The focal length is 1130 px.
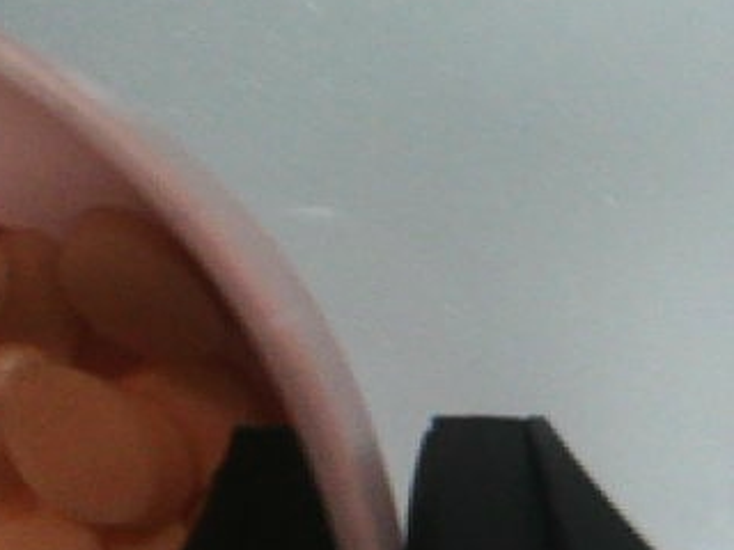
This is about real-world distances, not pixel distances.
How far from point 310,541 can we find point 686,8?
187mm

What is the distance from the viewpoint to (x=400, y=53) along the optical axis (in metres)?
0.254

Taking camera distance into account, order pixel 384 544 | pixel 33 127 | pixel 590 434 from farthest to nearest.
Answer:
pixel 590 434 > pixel 33 127 > pixel 384 544

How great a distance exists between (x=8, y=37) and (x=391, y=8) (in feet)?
0.294

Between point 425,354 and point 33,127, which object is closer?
point 33,127

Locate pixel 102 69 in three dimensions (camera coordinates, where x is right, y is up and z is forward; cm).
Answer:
(-6.3, 4.8, 26.4)

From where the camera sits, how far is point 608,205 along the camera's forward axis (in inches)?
9.75

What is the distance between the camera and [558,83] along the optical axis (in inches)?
9.83

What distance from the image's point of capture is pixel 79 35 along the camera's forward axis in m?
0.265

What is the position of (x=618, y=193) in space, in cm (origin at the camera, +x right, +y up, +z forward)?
(5.5, 1.8, 24.8)

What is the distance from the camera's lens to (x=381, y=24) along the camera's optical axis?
255 millimetres

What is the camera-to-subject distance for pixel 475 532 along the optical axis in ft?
0.324

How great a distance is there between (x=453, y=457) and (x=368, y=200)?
0.482 feet

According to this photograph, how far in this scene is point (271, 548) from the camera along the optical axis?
9.8 cm

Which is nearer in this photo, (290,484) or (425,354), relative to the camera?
(290,484)

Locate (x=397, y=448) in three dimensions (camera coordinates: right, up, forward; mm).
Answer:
(7, -38, 250)

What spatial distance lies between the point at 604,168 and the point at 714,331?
0.042m

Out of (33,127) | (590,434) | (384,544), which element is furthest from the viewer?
(590,434)

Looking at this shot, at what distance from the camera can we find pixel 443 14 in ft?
0.831

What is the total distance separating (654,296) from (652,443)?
31 mm

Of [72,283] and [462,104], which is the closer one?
[72,283]

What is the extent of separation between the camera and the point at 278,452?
111 millimetres

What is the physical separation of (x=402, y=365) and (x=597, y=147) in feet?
0.212
